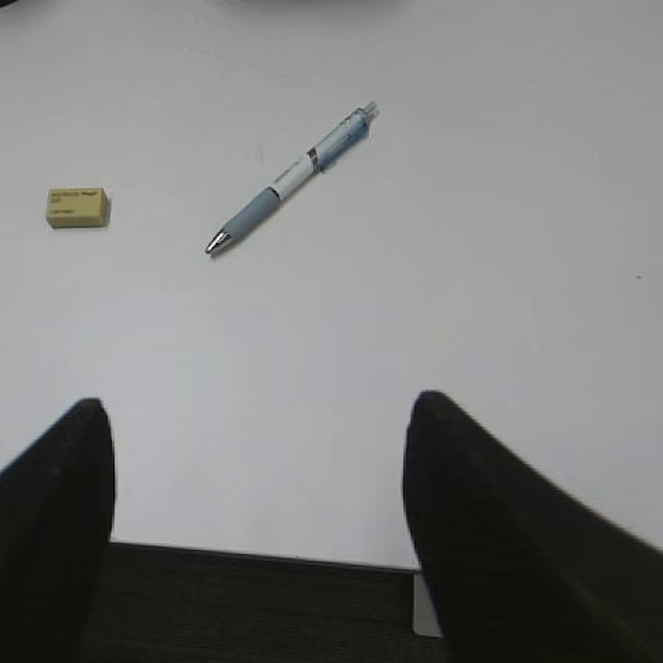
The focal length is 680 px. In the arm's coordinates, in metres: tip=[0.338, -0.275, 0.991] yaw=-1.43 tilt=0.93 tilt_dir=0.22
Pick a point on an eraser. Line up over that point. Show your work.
Eraser: pixel (73, 207)
Going straight down, the gripper lands at: (300, 584)
Offset right in the picture ≈ -0.122 m
Offset up in the picture ≈ 0.202 m
Picture right, in the arm's axes = (cos(yaw), sin(yaw)) = (cos(-1.43), sin(-1.43)) = (0.140, -0.990)
Picture up, in the arm's axes = (-sin(yaw), cos(yaw)) = (0.990, 0.140)
Move = offset right × picture right + offset up × picture up = -0.122 × (0.140, -0.990) + 0.202 × (0.990, 0.140) = (0.183, 0.149) m
Target = tip + move = (0.338, -0.275) + (0.183, 0.149) = (0.521, -0.126) m
Distance to move = √(0.183² + 0.149²) = 0.236 m
Lined up before moving (within 0.02 m)? 0.236 ≥ 0.02, so no
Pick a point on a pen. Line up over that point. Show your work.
Pen: pixel (352, 130)
Going straight down, the gripper lands at: (300, 584)
Offset right in the picture ≈ 0.042 m
Offset up in the picture ≈ 0.253 m
Picture right, in the arm's axes = (cos(yaw), sin(yaw)) = (cos(-1.43), sin(-1.43)) = (0.140, -0.990)
Picture up, in the arm's axes = (-sin(yaw), cos(yaw)) = (0.990, 0.140)
Move = offset right × picture right + offset up × picture up = 0.042 × (0.140, -0.990) + 0.253 × (0.990, 0.140) = (0.256, -0.006) m
Target = tip + move = (0.338, -0.275) + (0.256, -0.006) = (0.594, -0.281) m
Distance to move = √(0.256² + (-0.006)²) = 0.256 m
Lined up before moving (within 0.02 m)? 0.256 ≥ 0.02, so no
